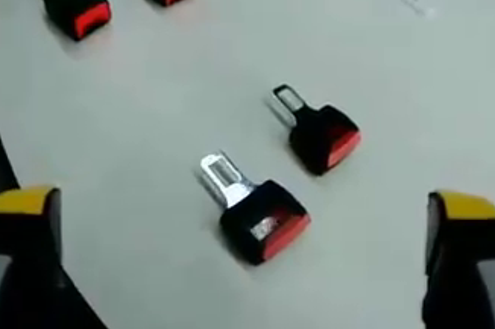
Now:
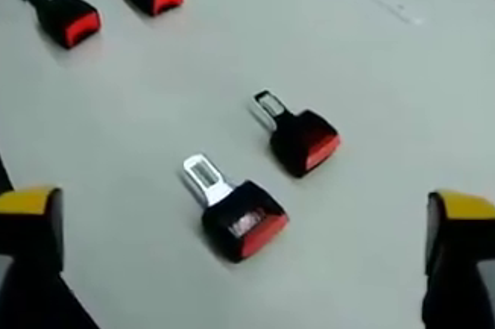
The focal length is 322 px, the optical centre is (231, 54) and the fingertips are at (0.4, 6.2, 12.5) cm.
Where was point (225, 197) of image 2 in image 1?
[245, 198]
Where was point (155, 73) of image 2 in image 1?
[168, 66]
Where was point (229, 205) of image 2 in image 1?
[249, 206]
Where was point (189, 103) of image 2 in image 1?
[204, 98]
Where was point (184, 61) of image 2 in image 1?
[198, 53]
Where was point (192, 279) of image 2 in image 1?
[207, 283]
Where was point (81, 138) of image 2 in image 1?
[91, 135]
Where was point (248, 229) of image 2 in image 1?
[270, 231]
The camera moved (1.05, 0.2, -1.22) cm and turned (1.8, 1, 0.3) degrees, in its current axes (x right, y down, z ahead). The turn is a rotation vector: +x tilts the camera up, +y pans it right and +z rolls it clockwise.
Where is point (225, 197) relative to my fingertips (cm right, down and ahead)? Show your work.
Same point in image 1: (245, 198)
Lens distortion: too large to triangulate
Depth ≈ 21.4 cm
Right of the camera ≈ -0.4 cm
Down from the camera ≈ 10.3 cm
From the fingertips = (right, down, depth) − fingertips = (-0.4, 10.3, 21.4) − (0.4, 6.2, 12.5) = (-0.8, 4.1, 8.9) cm
Between the fingers? no
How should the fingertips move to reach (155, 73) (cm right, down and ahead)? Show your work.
Same point in image 1: (168, 66)
Lens distortion: small
With the camera's turn undone = (168, 66) rotated by (-1.8, -1, -0.3) degrees = (162, 77)
Disparity in x = 162 − 155 = 7 px, too small to triangulate
Depth ≈ 31.4 cm
Right of the camera = (x − centre x) × depth / focal length = (155 − 231) × 31.4 / 322 = -7.4 cm
Down from the camera = (y − centre y) × depth / focal length = (73 − 54) × 31.4 / 322 = 1.9 cm
From the fingertips = (right, down, depth) − fingertips = (-7.4, 1.9, 31.4) − (0.4, 6.2, 12.5) = (-7.8, -4.3, 18.9) cm
Between the fingers? no
